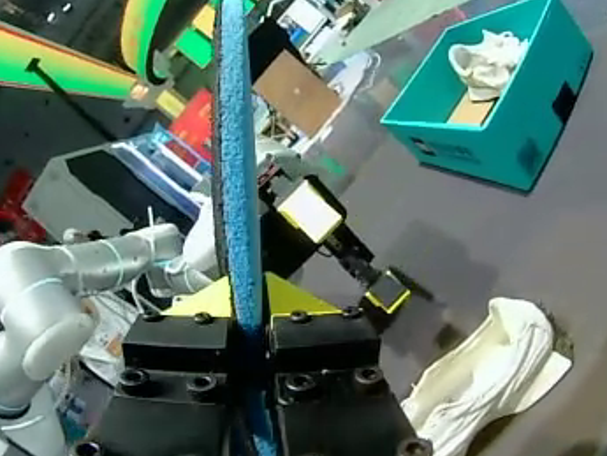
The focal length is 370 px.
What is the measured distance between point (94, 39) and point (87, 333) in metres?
8.630

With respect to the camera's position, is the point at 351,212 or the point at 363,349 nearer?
the point at 363,349

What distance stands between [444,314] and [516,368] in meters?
0.228

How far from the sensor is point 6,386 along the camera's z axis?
41.7 cm

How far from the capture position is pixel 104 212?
4.859 m

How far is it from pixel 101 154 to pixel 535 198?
668.2 cm

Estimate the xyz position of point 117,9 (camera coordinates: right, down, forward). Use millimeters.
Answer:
(-4093, -4696, 6436)

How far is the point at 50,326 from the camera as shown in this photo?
0.422m

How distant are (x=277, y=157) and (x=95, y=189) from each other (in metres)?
5.519

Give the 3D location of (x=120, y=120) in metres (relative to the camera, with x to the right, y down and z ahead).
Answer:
(-3.987, -2.235, 7.191)

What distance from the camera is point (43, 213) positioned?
4.596 metres

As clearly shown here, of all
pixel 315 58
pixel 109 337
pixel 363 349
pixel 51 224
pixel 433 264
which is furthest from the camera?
pixel 315 58

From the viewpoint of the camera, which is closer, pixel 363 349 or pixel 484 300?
pixel 363 349

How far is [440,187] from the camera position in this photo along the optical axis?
0.709 metres

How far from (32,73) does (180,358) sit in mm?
7972

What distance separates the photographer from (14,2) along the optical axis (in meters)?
4.134

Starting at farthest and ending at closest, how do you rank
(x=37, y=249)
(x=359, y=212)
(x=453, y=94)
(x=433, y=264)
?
(x=359, y=212), (x=453, y=94), (x=433, y=264), (x=37, y=249)

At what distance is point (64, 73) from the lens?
6112 millimetres

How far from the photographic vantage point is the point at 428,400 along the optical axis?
353 mm

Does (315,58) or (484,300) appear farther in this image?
(315,58)

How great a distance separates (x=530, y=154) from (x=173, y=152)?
24.308ft

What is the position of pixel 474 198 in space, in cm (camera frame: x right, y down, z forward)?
(29.9, -3.8, 60.5)

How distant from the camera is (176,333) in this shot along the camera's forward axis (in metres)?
0.086
